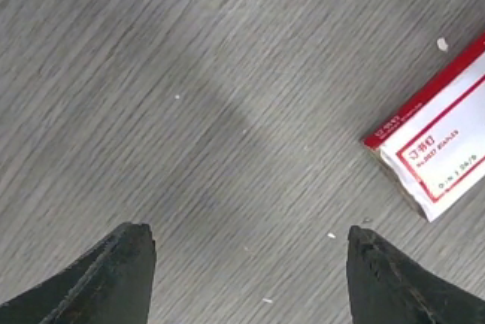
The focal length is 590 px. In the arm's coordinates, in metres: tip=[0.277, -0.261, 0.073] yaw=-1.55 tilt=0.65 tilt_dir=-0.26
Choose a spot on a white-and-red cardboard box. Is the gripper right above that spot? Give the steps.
White-and-red cardboard box: pixel (440, 145)
Spot straight below the gripper: (214, 179)
Offset right in the picture ~ 0.078 m
Offset up in the picture ~ 0.011 m
Picture right, in the arm's axes = (cos(yaw), sin(yaw)) = (cos(-1.55), sin(-1.55)) = (0.021, -1.000)
Picture up, in the arm's axes = (-sin(yaw), cos(yaw)) = (1.000, 0.021)
Move = offset right * picture right + offset up * picture up = 0.078 * (0.021, -1.000) + 0.011 * (1.000, 0.021) = (0.013, -0.078) m
Target = tip + move = (0.277, -0.261) + (0.013, -0.078) = (0.290, -0.339) m
Length of the move = sqrt(0.013**2 + (-0.078)**2) = 0.079 m
Lined up (within 0.02 m)? 0.079 >= 0.02, so no
